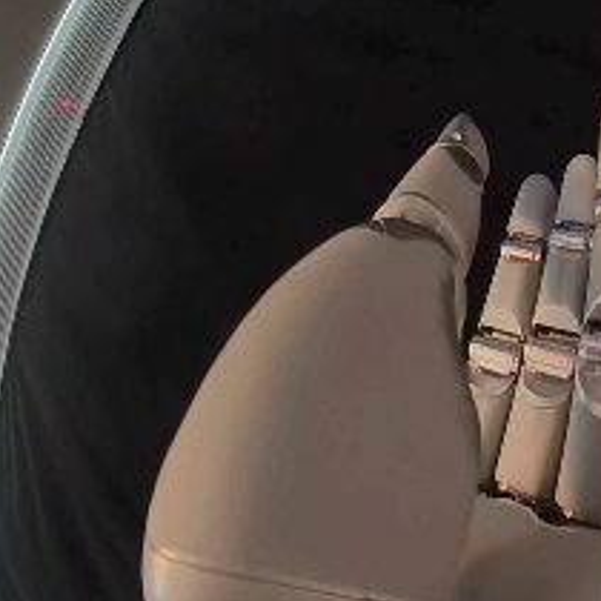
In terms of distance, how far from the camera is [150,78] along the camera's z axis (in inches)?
37.84

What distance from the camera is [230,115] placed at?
0.79m

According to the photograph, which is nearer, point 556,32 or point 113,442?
point 556,32

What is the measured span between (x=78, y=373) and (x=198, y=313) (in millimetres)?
397

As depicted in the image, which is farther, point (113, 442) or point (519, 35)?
point (113, 442)

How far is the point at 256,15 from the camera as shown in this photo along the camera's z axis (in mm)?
819

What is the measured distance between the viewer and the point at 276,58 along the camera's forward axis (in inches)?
29.87

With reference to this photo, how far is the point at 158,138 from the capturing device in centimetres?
88.6

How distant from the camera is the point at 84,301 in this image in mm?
913

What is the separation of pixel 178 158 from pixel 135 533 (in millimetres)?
627

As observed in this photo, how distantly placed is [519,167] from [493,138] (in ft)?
0.19

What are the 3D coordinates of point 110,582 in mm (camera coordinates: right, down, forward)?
(-442, 481, 746)

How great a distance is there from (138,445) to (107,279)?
0.32 metres

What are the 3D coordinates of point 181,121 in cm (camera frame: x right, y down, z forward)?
(-28.6, -31.9, 85.8)

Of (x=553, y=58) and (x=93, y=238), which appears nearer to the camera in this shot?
(x=553, y=58)

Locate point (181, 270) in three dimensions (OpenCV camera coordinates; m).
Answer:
(-0.238, -0.045, 0.773)

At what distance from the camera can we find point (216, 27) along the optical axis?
0.88 metres

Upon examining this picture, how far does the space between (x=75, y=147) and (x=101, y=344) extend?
0.55 meters

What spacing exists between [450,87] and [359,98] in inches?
6.47

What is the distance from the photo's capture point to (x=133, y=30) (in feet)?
3.53

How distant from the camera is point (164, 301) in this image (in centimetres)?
78.2
